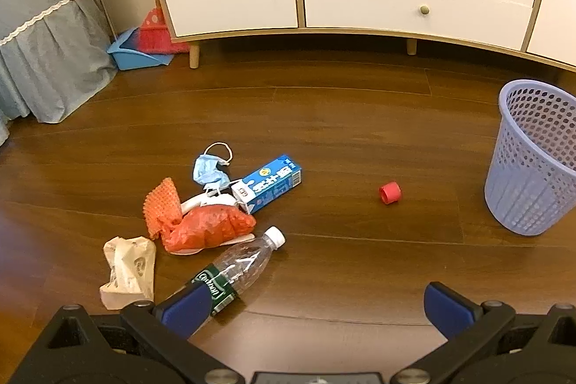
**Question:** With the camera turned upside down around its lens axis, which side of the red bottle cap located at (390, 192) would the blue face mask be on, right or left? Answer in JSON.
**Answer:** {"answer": "right"}

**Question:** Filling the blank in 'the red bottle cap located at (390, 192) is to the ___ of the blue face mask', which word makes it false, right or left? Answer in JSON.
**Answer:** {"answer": "left"}

